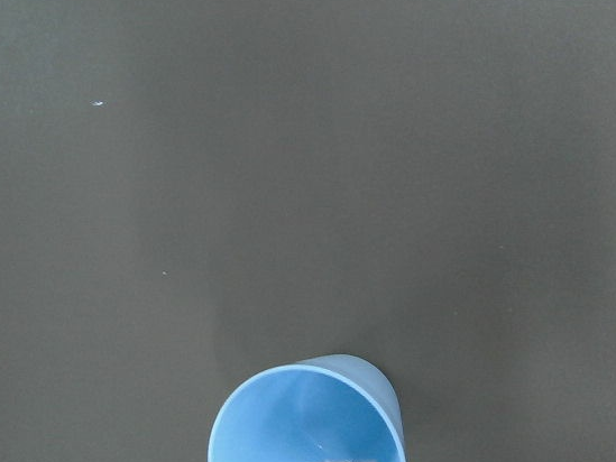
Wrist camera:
Tell me the distance from the viewpoint to the spot at (613,99). Use mm. Roughly is fine. Don't use digits.

two hundred forty-six millimetres

Depth reading at the spot at (554,43) (mm)? Roughly is fine. Don't use digits.

two hundred fifty-five millimetres

What depth would a depth sensor at the camera report for the spot at (527,245) (mm)? Roughly is fine. Don't use digits.

two hundred fifty-two millimetres

How far back from the lens is the spot at (228,211) (mm)? Roughly is fine. Don't use digits.

two hundred ninety-six millimetres

Estimate how far from the lens the spot at (84,59) is. Use mm. Roughly is fine. Don't use digits.

three hundred thirty millimetres

